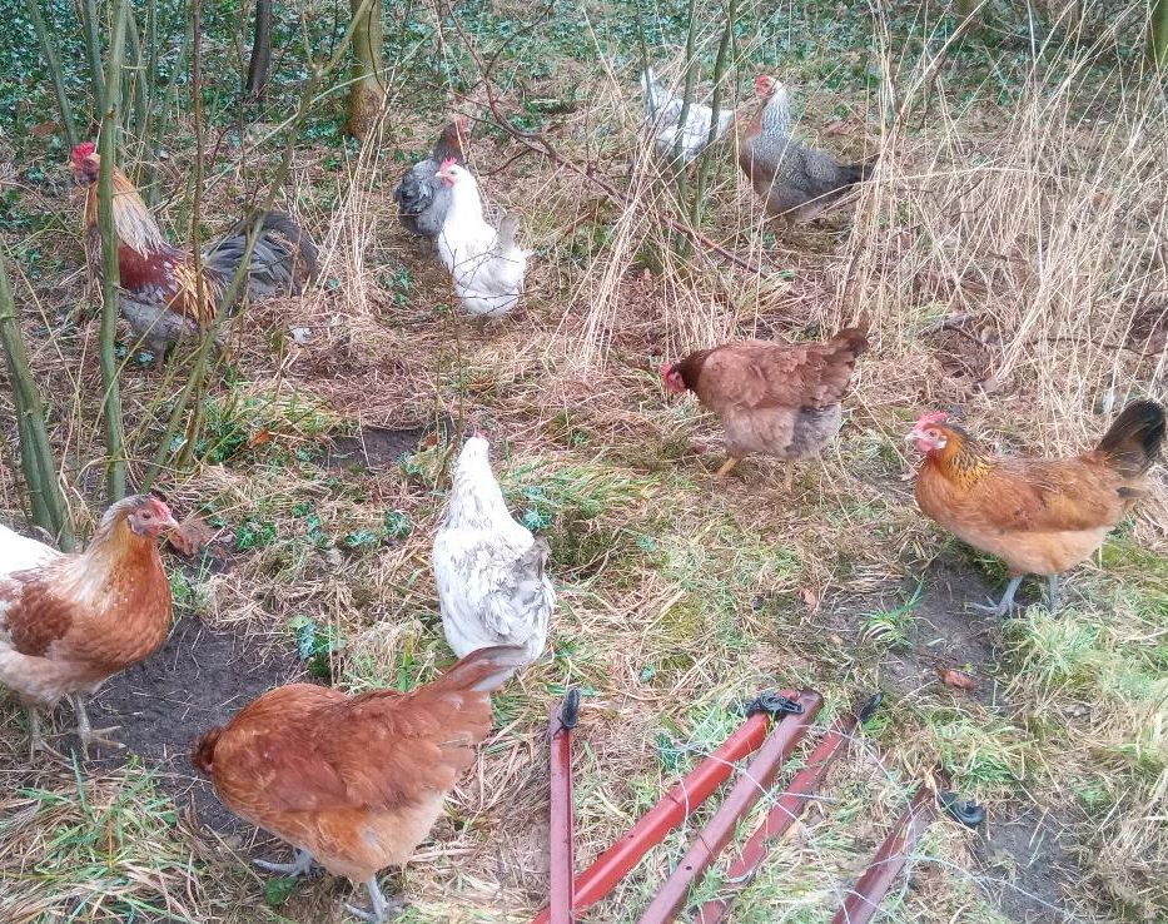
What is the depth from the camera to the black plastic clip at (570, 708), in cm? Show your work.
Edges: (574, 687), (567, 730)
Actual size across the view ≈ 14.6 cm
Size in the image = √((574 - 567)² + (730 - 687)²) = 44 px
Focal length ≈ 960 px
Distance = focal length · actual size / size in the image = 960 · 14.6 / 44 = 318.5 cm
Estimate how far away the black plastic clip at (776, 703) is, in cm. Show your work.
Edges: (746, 703), (802, 709)
Actual size across the view ≈ 19.4 cm
Size in the image = √((802 - 746)² + (709 - 703)²) = 56 px
Distance = focal length · actual size / size in the image = 960 · 19.4 / 56 = 332.6 cm
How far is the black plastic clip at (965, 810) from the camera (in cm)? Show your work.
Edges: (940, 798), (984, 820)
Actual size across the view ≈ 16.6 cm
Size in the image = √((984 - 940)² + (820 - 798)²) = 49 px
Distance = focal length · actual size / size in the image = 960 · 16.6 / 49 = 325.2 cm
